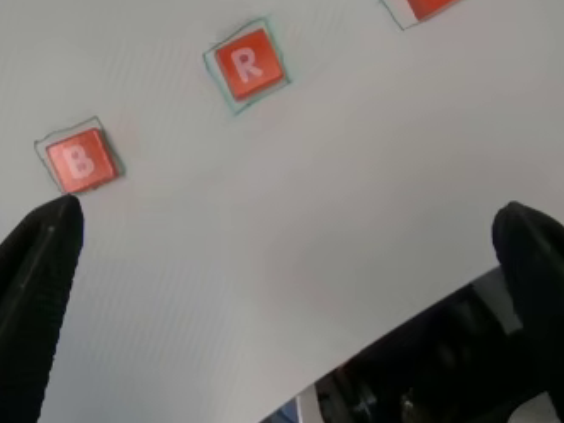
Query: What depth would a depth sensor at the camera report for the surface at column 12, row 73?
Result: 30.0 cm
Query: Find the distance between the surface at column 422, row 270 and the camera.
Result: 35.1 cm
Query: How far does the camera sit from the surface at column 172, row 374?
Result: 32.9 cm
Query: Range to the surface at column 350, row 29?
Result: 33.1 cm
Query: Is it more than 20 cm from the camera to the surface at column 430, row 186? (Y/N)
Result: Y
Query: the camera and the surface at column 374, row 333 less than 22 cm apart? (Y/N)
Result: N
Query: How far apart are the surface at column 102, row 70 and the surface at column 430, row 186 in real space, point to point?
Result: 20.8 cm
